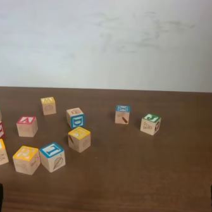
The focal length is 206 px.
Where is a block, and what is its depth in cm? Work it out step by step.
Position in the image: (26, 125)
Opposite edges: (27, 116), (27, 137)
Size in the image = 137 - 116 = 21 px
True size ≈ 4.1 cm
Distance from the camera = focal length × true size / size in the image = 206 × 4.1 / 21 = 40.2 cm
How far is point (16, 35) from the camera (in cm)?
56.7
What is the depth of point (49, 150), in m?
0.335
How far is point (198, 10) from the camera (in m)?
0.528
